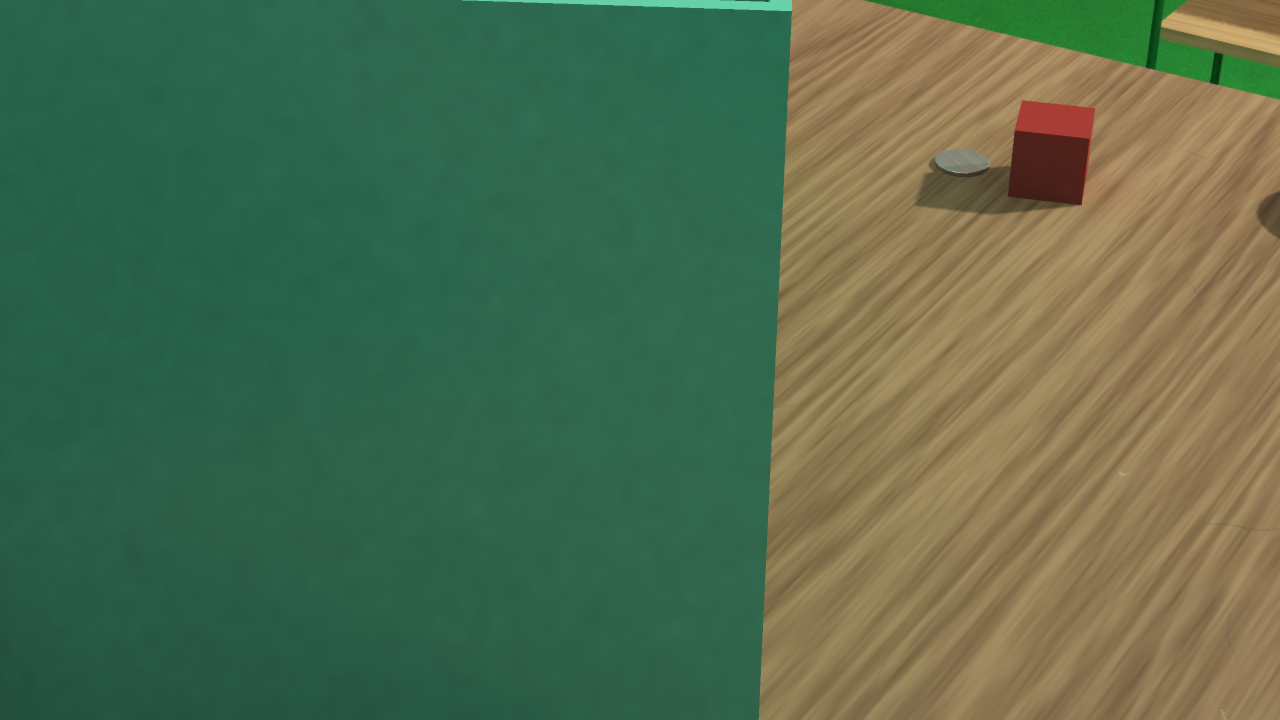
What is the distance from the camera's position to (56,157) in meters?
0.514

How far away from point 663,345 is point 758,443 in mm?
35

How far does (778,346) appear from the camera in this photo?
796 mm

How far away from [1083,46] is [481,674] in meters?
2.279

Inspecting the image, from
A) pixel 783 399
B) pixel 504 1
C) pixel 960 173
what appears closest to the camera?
pixel 504 1

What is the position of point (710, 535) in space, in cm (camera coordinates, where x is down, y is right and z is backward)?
(4.3, 1.7, -55.7)

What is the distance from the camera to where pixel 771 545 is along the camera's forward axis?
695 mm

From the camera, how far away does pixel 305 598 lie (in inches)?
22.62

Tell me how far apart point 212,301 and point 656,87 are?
11.8cm

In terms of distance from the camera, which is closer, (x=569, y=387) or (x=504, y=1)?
(x=504, y=1)

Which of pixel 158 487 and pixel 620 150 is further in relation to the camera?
pixel 158 487

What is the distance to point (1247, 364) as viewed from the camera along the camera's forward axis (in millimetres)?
789

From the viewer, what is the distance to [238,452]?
553 mm

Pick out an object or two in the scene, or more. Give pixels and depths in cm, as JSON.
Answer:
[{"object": "block", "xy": [1051, 152], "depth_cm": 88.2}]

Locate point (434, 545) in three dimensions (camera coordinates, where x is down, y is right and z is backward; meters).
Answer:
(0.046, -0.051, -0.564)

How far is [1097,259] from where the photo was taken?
853mm

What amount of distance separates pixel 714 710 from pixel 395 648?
8.3 cm

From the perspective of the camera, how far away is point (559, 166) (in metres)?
0.508
